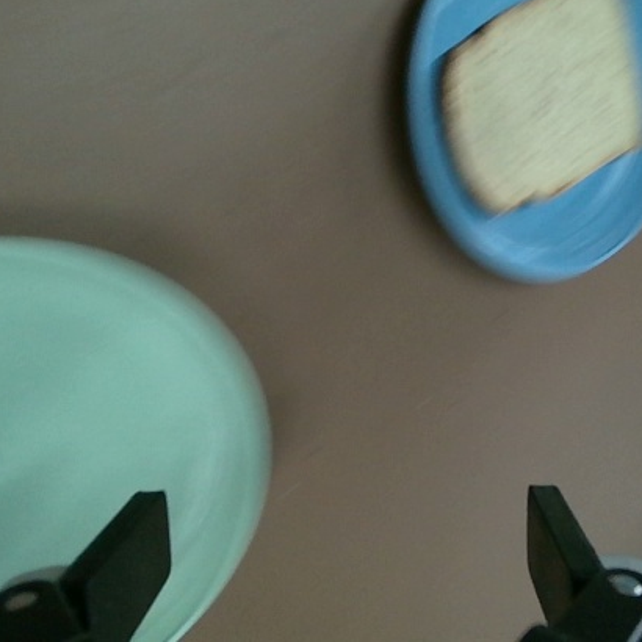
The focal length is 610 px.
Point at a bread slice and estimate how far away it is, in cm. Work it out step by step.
Pixel: (539, 90)
Endpoints: (508, 11), (588, 175)
Apparent size = √((588 − 508)² + (175 − 11)²) = 182 px
True size ≈ 10.0 cm
Depth = focal length × true size ÷ apparent size = 610 × 10.0 ÷ 182 = 33.5 cm
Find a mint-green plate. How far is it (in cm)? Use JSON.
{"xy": [60, 382], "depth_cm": 24.0}
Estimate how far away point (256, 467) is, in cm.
28.7
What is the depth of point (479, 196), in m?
0.315
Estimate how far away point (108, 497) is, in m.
0.257
